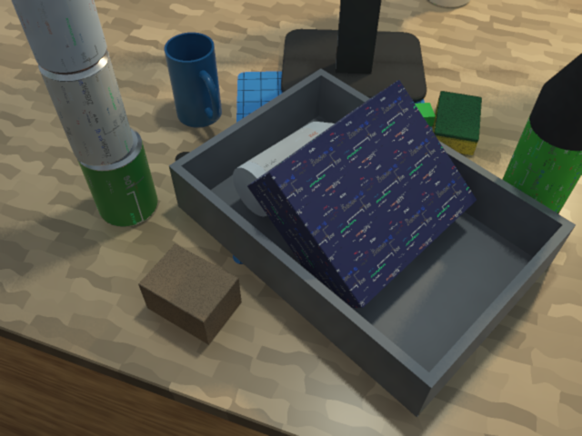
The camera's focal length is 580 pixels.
The monitor seen at column 356, row 54 sits 86cm from the camera.
The sponge seen at column 458, row 121 sits 79cm from the camera.
The can seen at column 123, row 187 sits 66cm from the camera.
Pixel column 459, row 386 sits 59cm from the camera.
Pixel column 163, row 394 sits 61cm from the camera.
Pixel column 78, row 351 sits 62cm from the camera.
